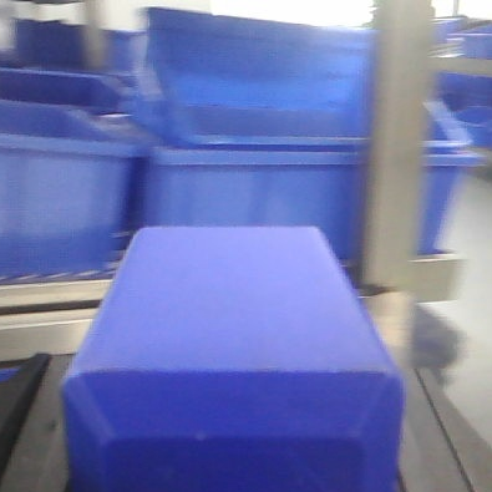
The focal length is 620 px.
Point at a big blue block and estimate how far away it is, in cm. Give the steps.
Location: (234, 373)
Edges: (65, 412), (402, 412)
Size in pixels = 402 − 65 = 337 px
Actual size ≈ 4.3 cm
Depth = focal length × actual size / size in pixels = 620 × 4.3 / 337 = 7.9 cm
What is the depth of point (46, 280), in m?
0.681
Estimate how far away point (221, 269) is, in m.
0.113
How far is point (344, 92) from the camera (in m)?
1.045
